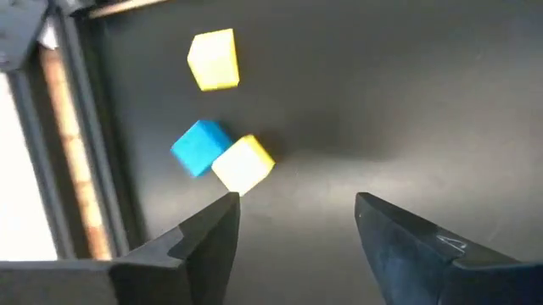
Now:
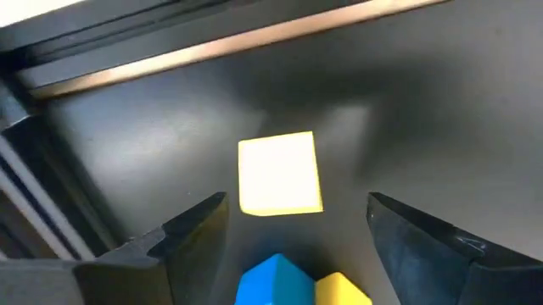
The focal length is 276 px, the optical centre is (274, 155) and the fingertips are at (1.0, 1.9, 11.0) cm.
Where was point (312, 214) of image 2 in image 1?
[230, 88]
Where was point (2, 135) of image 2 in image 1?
[70, 16]
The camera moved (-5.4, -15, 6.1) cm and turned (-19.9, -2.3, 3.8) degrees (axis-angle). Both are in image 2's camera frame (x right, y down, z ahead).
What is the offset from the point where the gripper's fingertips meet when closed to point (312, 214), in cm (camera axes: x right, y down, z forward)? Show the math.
In image 1: (230, 88)
Lens distortion: small
Without the rotation = (230, 88) rotated by (19.9, 2.3, -3.8) degrees = (227, -24)
Shift in y = -24 − 214 = -238 px
Pixels from centre = -24 − 155 = -179 px
Depth = (focal length × move down − pixels from centre × move ahead) ÷ shift = (276 × (-15) − (-179) × 6.1) ÷ (-238) = (-4140 − (-1091.9)) ÷ (-238) = -3048.1 ÷ (-238) = 12.8 cm
Right of the camera = (x − centre x) × depth ÷ focal length = (312 − 274) × 12.8 ÷ 276 = 1.8 cm
Down from the camera = (y − centre y) × depth ÷ focal length = (214 − 155) × 12.8 ÷ 276 = 2.7 cm
From the fingertips = (right, down, depth) − fingertips = (1.8, 2.7, 12.8) − (1.0, 1.9, 11.0) = (0.8, 0.8, 1.8) cm
Between the fingers? maybe
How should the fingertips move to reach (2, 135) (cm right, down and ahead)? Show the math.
In image 1: (70, 16)
Lens distortion: small
Without the rotation = (70, 16) rotated by (19.9, 2.3, -3.8) degrees = (19, -109)
Shift in y = -109 − 135 = -244 px
Pixels from centre = -109 − 155 = -264 px
Depth = (focal length × move down − pixels from centre × move ahead) ÷ shift = (276 × (-15) − (-264) × 6.1) ÷ (-244) = (-4140 − (-1610.4)) ÷ (-244) = -2529.6 ÷ (-244) = 10.4 cm
Right of the camera ≈ -10.4 cm
Down from the camera ≈ -0.7 cm
From the fingertips = (right, down, depth) − fingertips = (-10.4, -0.7, 10.4) − (1.0, 1.9, 11.0) = (-11.4, -2.6, -0.6) cm
Between the fingers? no
